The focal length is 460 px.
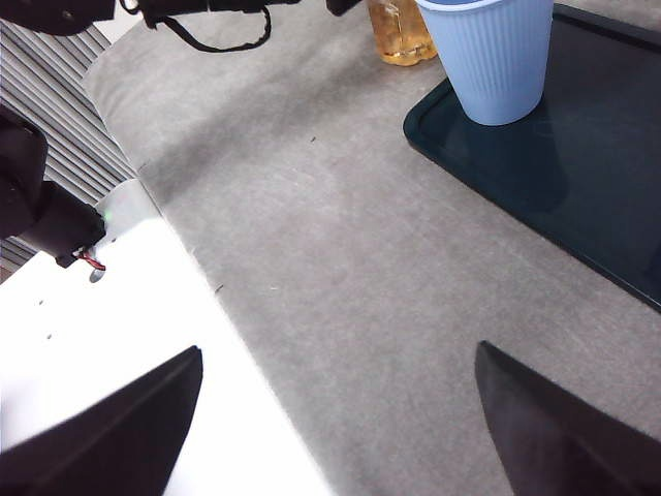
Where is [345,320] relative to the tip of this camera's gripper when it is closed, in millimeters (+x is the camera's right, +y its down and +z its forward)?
(4, 21, 193)

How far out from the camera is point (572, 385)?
243 millimetres

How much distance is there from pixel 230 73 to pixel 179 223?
8.20 inches

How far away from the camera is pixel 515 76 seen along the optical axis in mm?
298

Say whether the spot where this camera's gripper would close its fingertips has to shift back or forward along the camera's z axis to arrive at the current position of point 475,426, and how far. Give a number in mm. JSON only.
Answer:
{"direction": "forward", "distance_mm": 128}

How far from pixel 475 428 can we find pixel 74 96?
49.65 inches

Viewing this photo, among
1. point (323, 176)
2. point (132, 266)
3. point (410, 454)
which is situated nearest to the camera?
point (410, 454)

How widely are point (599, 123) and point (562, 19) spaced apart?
0.380ft

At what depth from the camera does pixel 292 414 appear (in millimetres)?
297

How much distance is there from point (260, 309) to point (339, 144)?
0.161 m

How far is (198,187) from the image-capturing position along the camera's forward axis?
459 mm

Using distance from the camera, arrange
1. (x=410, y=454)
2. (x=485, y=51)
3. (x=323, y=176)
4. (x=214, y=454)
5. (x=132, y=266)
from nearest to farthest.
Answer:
(x=410, y=454) < (x=485, y=51) < (x=214, y=454) < (x=323, y=176) < (x=132, y=266)

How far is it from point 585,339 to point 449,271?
3.39 inches

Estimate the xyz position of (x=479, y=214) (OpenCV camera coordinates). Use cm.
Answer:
(9.5, -2.2, 31.6)

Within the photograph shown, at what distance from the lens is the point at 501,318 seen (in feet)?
0.902

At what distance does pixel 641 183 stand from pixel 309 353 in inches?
9.09

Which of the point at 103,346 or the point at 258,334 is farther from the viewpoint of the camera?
the point at 103,346

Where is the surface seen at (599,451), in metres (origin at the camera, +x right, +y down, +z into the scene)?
(0.041, 0.032, 0.074)

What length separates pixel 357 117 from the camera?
417mm

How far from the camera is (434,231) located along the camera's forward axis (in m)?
0.323

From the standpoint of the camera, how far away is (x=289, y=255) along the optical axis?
366mm

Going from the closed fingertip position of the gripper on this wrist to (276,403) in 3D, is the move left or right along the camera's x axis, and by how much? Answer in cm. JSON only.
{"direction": "left", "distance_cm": 4.2}

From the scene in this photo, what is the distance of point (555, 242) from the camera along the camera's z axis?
0.927 feet

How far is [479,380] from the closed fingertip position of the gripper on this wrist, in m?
0.035

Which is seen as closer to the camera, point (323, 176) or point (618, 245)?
point (618, 245)

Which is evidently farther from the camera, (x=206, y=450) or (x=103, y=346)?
(x=103, y=346)

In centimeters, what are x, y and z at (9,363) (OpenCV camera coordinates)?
(-31.1, 11.0, 44.1)
